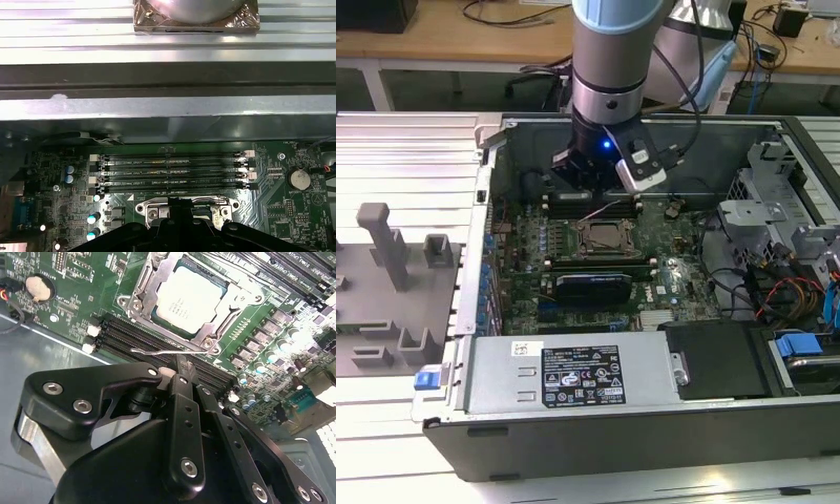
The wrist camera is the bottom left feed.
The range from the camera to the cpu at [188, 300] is 16 cm.
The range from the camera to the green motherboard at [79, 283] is 17 cm.
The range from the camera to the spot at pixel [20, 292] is 18 cm.
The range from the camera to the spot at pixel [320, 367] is 19 cm.
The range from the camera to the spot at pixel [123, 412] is 11 cm.
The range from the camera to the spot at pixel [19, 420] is 7 cm.
